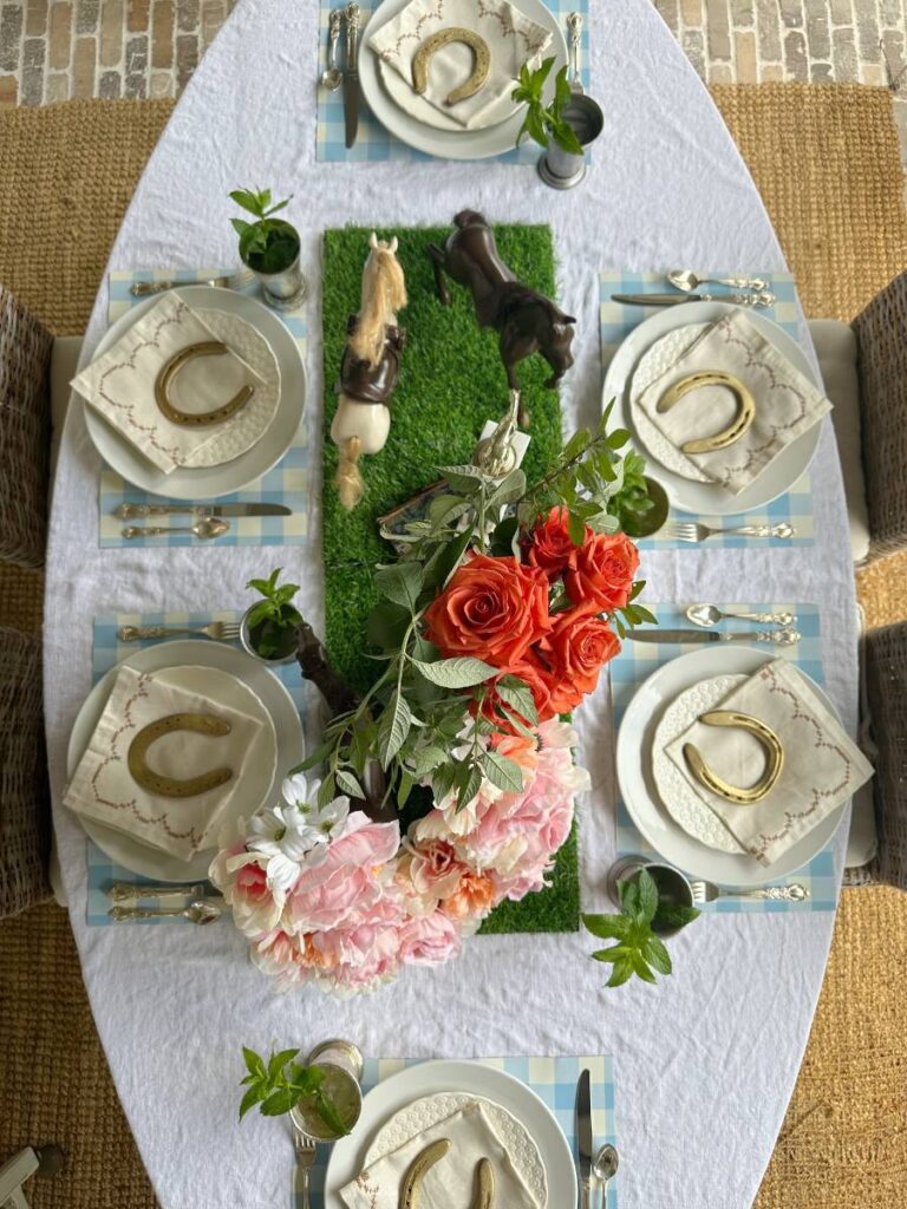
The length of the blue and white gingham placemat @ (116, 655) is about 1.3 feet.
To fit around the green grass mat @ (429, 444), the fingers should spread 0.9 feet.
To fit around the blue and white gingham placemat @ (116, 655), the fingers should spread 0.9 feet.
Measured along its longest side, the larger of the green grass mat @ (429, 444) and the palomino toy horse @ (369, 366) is the green grass mat.
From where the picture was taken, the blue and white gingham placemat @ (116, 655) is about 5.8 feet away.
